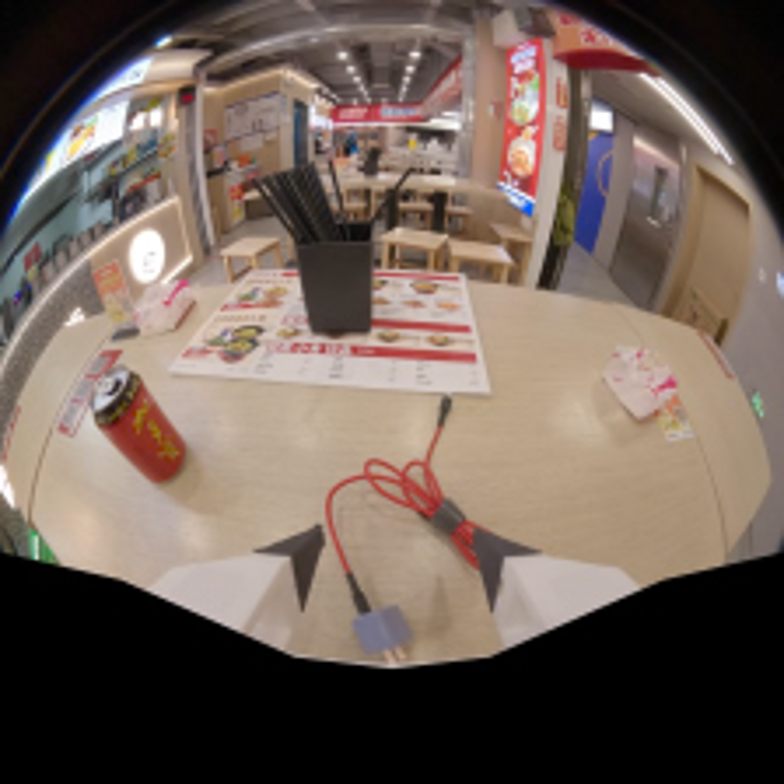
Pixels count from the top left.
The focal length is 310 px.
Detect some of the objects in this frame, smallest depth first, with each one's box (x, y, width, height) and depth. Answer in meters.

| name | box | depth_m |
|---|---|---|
| red charging cable | [326, 399, 157, 175] | 0.232 |
| pink white tissue pack | [602, 346, 77, 74] | 0.295 |
| black utensil holder | [298, 224, 76, 108] | 0.327 |
| pink white tissue pack | [136, 280, 60, 56] | 0.372 |
| paper menu | [172, 270, 318, 126] | 0.383 |
| wooden stool | [382, 228, 66, 42] | 1.438 |
| wooden stool | [220, 238, 64, 46] | 1.438 |
| wooden stool | [448, 238, 66, 46] | 1.477 |
| wooden stool | [490, 224, 42, 60] | 1.688 |
| wooden stool | [444, 206, 28, 28] | 2.338 |

